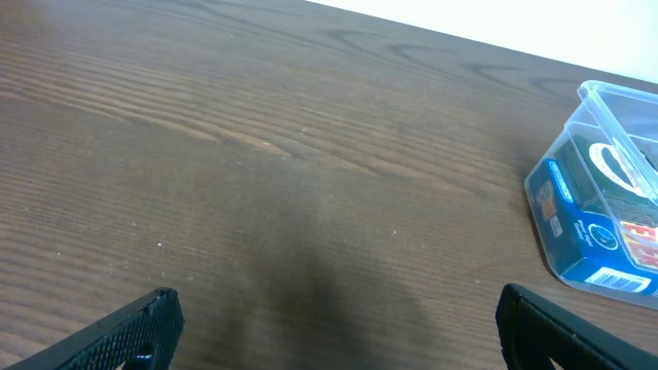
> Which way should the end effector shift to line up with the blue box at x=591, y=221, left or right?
right
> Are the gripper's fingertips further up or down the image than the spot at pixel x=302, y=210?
down
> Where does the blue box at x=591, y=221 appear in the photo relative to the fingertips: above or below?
above
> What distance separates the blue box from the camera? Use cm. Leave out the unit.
23.6
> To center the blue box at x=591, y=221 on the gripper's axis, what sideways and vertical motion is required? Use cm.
right by 18.7, then down by 5.5
